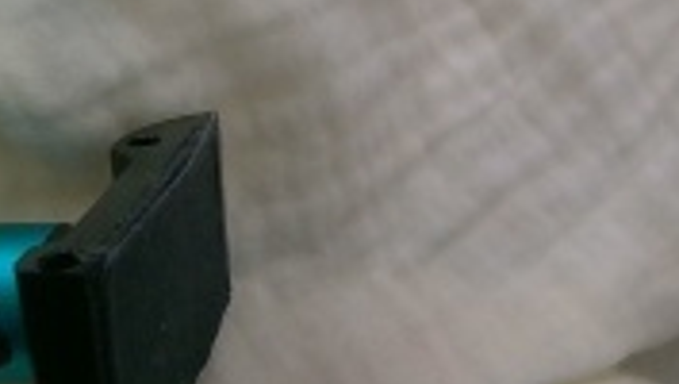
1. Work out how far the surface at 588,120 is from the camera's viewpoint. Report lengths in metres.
~0.118m.
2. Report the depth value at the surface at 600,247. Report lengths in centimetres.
~10.5cm.
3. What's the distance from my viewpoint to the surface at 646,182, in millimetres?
~113mm.
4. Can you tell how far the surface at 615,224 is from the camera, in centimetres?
~10.8cm.
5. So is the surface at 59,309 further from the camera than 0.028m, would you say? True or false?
True.
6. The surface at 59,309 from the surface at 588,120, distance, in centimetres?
~7.8cm.
